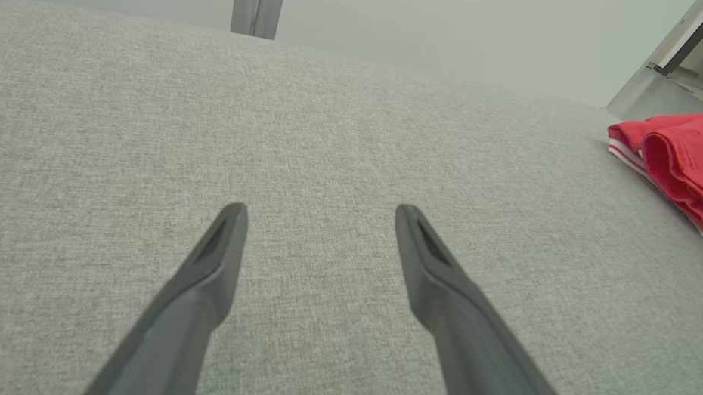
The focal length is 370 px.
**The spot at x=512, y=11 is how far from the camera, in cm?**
around 75.5 cm

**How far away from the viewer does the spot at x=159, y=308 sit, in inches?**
around 2.6 in

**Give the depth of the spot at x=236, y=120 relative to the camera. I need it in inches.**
around 8.4 in

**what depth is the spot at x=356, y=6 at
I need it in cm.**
around 64.0 cm

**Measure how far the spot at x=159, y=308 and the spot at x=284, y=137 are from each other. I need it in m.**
around 0.161 m

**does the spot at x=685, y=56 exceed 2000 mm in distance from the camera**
yes

